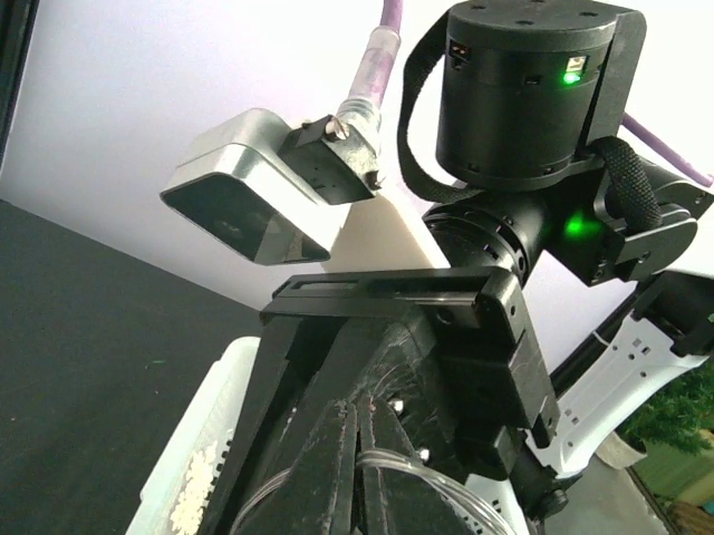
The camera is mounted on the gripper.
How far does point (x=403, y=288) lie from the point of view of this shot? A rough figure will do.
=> It's 14 centimeters away.
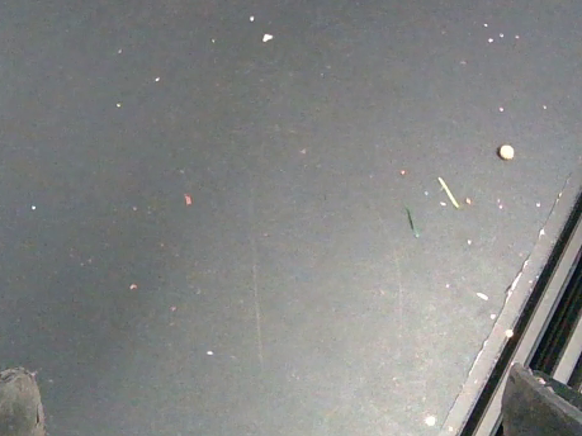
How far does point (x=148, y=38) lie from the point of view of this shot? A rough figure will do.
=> It's 33 centimeters away.
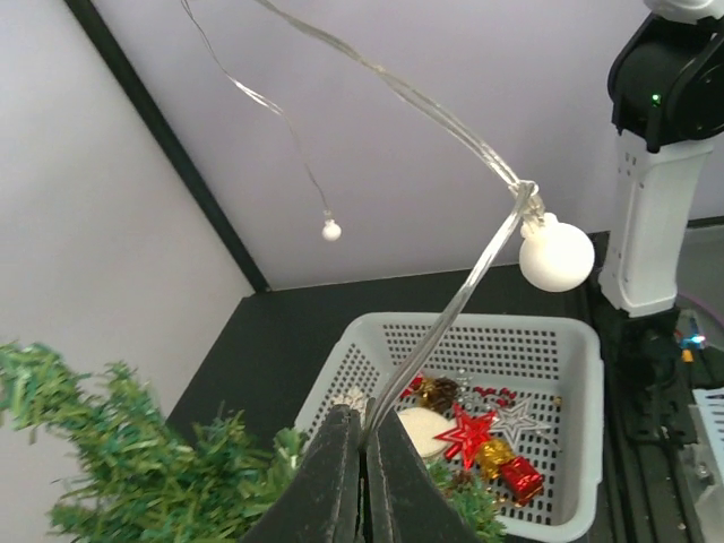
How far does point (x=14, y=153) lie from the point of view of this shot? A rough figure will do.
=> It's 64 centimeters away.
